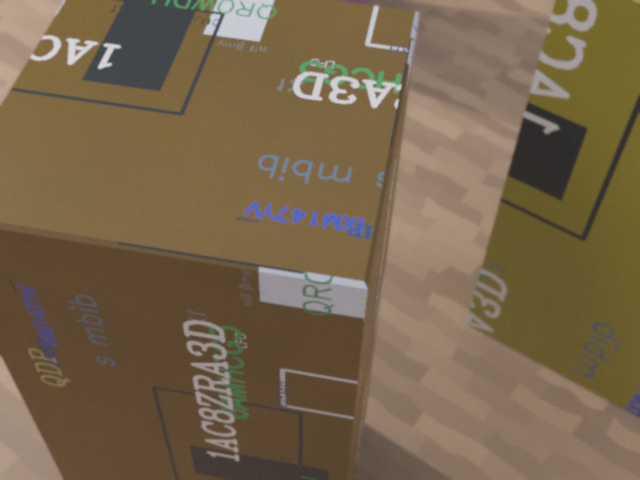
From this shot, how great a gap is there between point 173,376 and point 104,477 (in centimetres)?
6.5

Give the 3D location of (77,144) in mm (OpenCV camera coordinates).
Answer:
(-44, -17, 157)

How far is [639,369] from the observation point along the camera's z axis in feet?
1.037

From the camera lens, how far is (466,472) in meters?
0.320

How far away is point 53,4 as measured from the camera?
1.603ft

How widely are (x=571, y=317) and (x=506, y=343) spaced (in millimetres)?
40

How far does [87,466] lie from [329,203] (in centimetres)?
11.2

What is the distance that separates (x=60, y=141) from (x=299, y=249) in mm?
50

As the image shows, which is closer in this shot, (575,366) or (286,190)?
(286,190)

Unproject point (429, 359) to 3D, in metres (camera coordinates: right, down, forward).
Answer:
(0.044, 0.048, 0.350)

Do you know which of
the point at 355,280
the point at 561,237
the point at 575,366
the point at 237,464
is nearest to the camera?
the point at 355,280

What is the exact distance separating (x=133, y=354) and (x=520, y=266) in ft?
0.601

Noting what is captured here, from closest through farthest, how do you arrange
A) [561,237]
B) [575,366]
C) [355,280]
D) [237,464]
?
[355,280], [237,464], [561,237], [575,366]

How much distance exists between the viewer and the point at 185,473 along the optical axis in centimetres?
21.1

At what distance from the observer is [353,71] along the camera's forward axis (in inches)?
6.73

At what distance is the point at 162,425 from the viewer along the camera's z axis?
19.3 centimetres

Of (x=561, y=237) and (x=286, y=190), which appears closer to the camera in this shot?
(x=286, y=190)

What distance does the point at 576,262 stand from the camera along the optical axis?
298mm

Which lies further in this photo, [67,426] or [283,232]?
[67,426]

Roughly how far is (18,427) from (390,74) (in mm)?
226

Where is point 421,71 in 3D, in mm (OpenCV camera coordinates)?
(54, -89, 460)

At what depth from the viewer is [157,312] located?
0.156 meters

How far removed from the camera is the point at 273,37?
0.177 meters
